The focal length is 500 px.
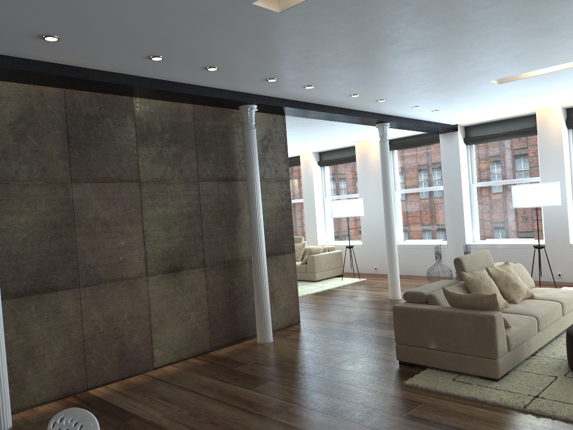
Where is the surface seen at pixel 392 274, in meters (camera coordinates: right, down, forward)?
(1.74, 0.97, 8.14)

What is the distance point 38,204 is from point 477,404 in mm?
4096

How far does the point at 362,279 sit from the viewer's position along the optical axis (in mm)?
10524

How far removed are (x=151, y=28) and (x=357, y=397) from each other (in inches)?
131

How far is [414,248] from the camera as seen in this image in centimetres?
1052

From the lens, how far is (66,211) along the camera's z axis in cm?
470

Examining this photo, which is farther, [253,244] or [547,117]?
[547,117]

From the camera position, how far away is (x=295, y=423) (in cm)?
370

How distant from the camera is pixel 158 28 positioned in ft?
12.0

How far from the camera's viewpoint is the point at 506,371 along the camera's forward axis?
4.28 metres

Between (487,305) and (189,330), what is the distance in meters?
3.17

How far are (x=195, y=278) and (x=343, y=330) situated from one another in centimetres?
206

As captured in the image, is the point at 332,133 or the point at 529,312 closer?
the point at 529,312

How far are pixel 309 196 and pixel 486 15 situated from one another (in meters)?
8.75

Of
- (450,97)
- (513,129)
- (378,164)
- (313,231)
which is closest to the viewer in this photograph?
(450,97)

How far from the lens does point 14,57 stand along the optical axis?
13.2ft

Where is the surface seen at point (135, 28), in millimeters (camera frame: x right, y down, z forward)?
(-1106, -1363, 3624)

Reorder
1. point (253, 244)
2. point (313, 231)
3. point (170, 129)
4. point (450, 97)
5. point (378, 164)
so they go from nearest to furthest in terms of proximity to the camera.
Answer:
point (170, 129), point (253, 244), point (450, 97), point (378, 164), point (313, 231)

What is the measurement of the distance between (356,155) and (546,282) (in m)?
4.76

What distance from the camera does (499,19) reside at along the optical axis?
13.1 feet

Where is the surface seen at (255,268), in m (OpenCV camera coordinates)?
(-0.38, 0.65, 6.04)

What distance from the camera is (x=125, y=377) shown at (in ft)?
16.5

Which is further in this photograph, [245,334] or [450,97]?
[450,97]
